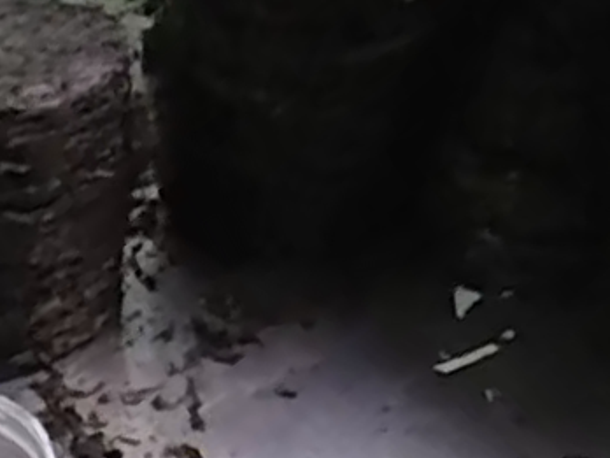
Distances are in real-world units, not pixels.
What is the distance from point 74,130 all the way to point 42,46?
6.5 centimetres

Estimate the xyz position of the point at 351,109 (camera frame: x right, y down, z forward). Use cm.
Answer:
(3.2, -8.3, 76.3)

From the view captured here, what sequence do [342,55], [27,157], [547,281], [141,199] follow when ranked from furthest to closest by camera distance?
1. [141,199]
2. [547,281]
3. [342,55]
4. [27,157]

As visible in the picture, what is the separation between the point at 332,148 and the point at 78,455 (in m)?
0.275

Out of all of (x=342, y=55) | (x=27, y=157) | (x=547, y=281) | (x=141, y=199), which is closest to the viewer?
(x=27, y=157)

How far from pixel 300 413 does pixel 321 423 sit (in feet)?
0.054

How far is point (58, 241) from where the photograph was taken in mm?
735

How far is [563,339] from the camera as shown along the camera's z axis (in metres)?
0.819

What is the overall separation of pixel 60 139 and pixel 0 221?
0.211ft

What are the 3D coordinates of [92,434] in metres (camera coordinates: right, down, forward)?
(-0.140, 0.134, 0.713)

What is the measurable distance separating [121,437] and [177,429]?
0.123 feet

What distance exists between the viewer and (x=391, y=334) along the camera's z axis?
0.820 metres

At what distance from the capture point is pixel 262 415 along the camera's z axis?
29.32 inches

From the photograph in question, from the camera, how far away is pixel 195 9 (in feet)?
2.492

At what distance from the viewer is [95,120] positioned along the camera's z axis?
0.707 meters

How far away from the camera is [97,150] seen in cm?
71.9

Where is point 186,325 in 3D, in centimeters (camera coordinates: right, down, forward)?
(-8.9, 7.2, 81.5)

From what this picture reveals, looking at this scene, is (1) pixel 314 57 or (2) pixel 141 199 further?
(2) pixel 141 199

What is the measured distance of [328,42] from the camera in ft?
2.388

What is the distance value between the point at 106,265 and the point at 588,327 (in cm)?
35.0

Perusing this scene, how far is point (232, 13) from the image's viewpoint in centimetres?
73.5

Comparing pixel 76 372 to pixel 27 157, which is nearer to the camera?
pixel 27 157
